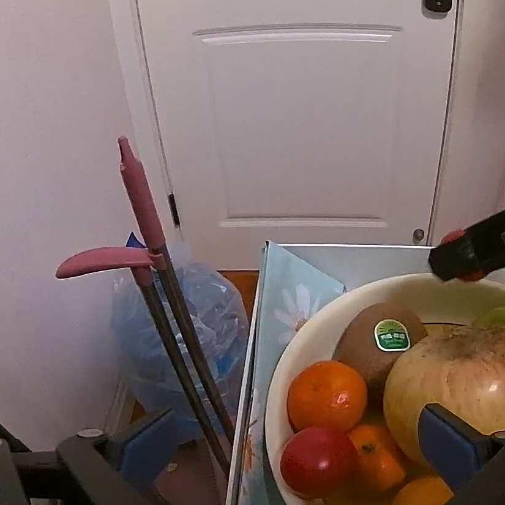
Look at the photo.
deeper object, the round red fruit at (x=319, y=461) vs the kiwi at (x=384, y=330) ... The kiwi.
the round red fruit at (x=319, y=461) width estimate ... 3 cm.
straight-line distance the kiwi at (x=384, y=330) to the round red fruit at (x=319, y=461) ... 9 cm.
